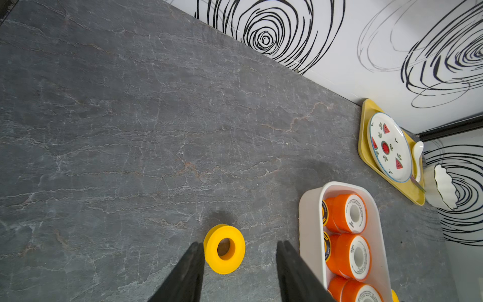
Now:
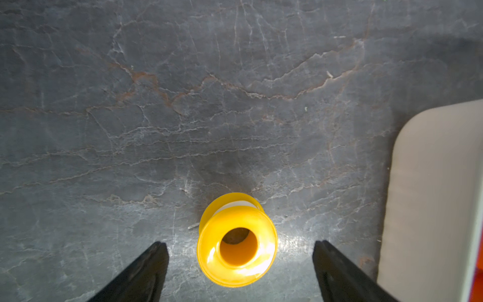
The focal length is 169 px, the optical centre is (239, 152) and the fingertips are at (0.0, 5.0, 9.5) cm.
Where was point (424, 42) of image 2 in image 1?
[305, 161]
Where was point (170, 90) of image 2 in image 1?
[199, 171]
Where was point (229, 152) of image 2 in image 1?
[222, 202]
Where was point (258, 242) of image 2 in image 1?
[236, 247]
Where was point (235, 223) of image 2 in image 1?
[225, 235]
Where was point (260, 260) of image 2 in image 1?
[237, 258]
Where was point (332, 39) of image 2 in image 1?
[267, 156]
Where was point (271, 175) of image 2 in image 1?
[241, 216]
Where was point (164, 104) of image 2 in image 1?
[195, 177]
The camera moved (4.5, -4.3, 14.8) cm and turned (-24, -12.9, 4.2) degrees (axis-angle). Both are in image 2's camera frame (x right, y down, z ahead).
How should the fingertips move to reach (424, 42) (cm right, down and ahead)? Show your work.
Match in image 1: (305, 161)
Lens distortion: small
Without the rotation = (305, 161) rotated by (24, 12.9, -4.2) degrees = (360, 75)
Parallax in x = 360 - 424 = -64 px
Pixels from centre = 360 - 239 = 121 px
Depth = (focal length * move right - pixels from centre * move ahead) / parallax = (169 * 4.5 - 121 * 14.8) / (-64) = (760.5 - 1790.8) / (-64) = -1030.3 / (-64) = 16.1 cm
Right of the camera ~ 17.6 cm
Down from the camera ~ -9.9 cm
From the fingertips = (right, down, depth) - fingertips = (17.6, -9.9, 16.1) - (0.0, 5.0, 9.5) = (17.6, -14.9, 6.6) cm
Between the fingers? no
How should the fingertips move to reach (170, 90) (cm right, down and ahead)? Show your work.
Match in image 1: (199, 171)
Lens distortion: small
Without the rotation = (199, 171) rotated by (24, 12.9, -4.2) degrees = (236, 100)
Parallax in x = 236 - 170 = 66 px
Pixels from centre = 236 - 239 = -3 px
Depth = (focal length * move right - pixels from centre * move ahead) / parallax = (169 * 4.5 - (-3) * 14.8) / 66 = (760.5 - (-44.4)) / 66 = 804.9 / 66 = 12.2 cm
Right of the camera ~ -5.0 cm
Down from the camera ~ -4.2 cm
From the fingertips = (right, down, depth) - fingertips = (-5.0, -4.2, 12.2) - (0.0, 5.0, 9.5) = (-5.0, -9.2, 2.7) cm
Between the fingers? no
